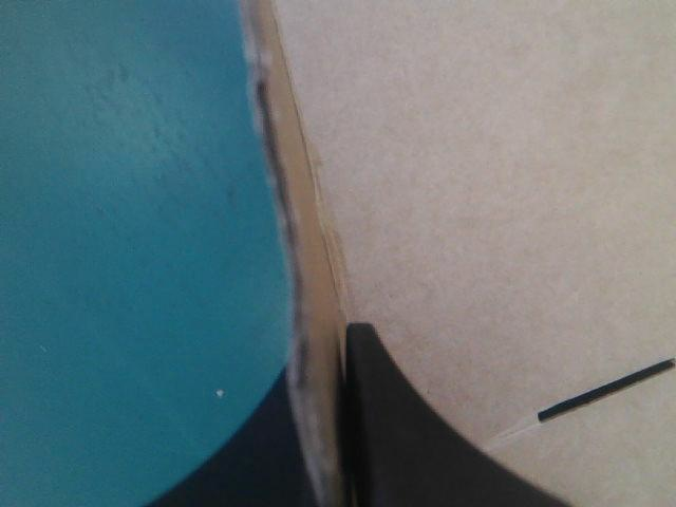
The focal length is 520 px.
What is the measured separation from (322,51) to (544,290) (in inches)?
5.67

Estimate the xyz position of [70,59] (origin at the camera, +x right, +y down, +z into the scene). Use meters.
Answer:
(-0.131, -0.084, 0.262)

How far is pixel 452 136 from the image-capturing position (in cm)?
22.6

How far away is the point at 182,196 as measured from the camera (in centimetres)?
26.7

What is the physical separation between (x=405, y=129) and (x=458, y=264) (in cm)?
6.6

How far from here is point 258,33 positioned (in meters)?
0.24

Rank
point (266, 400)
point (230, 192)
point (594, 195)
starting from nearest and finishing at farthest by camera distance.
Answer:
1. point (266, 400)
2. point (594, 195)
3. point (230, 192)

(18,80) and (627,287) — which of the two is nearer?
(627,287)

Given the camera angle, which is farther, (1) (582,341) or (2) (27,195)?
(2) (27,195)

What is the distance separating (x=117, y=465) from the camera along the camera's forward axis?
328mm

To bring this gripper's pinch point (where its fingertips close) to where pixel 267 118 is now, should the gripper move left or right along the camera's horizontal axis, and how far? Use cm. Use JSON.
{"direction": "left", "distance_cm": 3.3}

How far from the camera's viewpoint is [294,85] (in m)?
0.24

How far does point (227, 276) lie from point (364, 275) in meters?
0.07

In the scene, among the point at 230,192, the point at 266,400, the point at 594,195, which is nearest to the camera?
the point at 266,400

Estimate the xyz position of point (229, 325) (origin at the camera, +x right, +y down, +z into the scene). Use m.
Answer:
(-0.056, 0.053, 0.280)

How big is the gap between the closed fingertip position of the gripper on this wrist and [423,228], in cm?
12.9

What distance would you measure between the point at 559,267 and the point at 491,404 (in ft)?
0.24

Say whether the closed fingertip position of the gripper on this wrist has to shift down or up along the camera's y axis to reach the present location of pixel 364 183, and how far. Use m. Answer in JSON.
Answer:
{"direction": "up", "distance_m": 0.052}

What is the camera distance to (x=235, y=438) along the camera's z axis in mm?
75

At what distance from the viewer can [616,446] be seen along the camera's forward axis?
0.787 feet

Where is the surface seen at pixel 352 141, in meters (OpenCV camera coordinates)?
(0.008, -0.039, 0.237)

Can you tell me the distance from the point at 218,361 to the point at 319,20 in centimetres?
18.3

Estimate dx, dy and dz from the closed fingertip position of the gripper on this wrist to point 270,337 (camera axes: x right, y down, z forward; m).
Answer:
(-0.035, 0.026, 0.155)

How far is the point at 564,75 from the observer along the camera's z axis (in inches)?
8.26

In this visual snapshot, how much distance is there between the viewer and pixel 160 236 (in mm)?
277

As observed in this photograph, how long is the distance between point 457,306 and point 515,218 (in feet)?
0.16

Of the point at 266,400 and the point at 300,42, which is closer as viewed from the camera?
the point at 266,400
